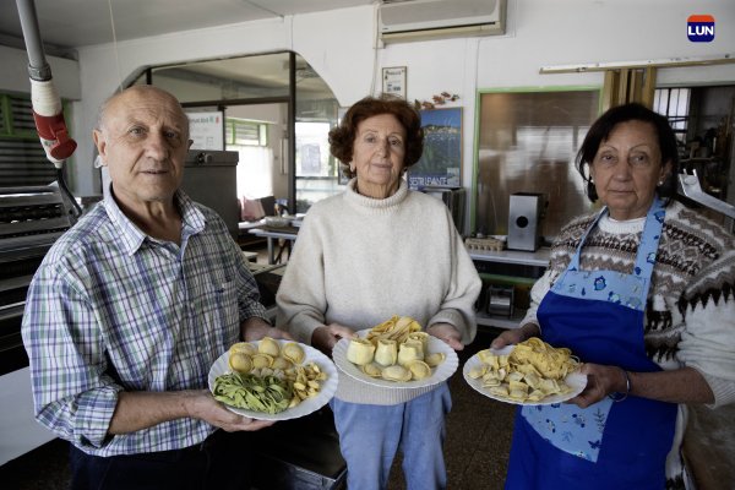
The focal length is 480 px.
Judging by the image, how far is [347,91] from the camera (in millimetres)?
4746

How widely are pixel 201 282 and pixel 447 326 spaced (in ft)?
2.41

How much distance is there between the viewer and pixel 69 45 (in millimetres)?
6359

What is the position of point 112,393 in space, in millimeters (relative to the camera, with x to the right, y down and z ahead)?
(-541, 315, 1023)

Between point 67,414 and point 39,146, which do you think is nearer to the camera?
point 67,414

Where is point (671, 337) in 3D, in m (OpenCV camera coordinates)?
(0.78, 0.24, 1.24)

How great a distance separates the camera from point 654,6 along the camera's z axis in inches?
141

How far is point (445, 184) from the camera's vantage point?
453cm

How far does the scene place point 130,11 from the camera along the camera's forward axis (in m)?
4.86

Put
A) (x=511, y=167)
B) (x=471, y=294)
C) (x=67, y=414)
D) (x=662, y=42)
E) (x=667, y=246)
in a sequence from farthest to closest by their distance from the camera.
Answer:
(x=511, y=167), (x=662, y=42), (x=471, y=294), (x=667, y=246), (x=67, y=414)

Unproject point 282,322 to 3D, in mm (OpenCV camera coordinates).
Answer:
(-275, 252, 1562)

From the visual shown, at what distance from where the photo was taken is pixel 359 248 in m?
1.52

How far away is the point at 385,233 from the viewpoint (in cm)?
153

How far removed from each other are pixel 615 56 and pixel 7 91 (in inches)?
255

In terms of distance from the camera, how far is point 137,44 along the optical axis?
5996 mm

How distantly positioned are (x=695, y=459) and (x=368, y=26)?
4.14 meters

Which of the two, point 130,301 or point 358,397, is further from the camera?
point 358,397

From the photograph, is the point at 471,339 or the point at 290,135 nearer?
the point at 471,339

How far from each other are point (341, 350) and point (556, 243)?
766 millimetres

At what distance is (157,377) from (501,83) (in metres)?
3.82

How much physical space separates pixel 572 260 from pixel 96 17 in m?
5.70

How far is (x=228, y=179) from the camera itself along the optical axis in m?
2.70

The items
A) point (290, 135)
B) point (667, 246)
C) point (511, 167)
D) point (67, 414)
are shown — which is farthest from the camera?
point (290, 135)
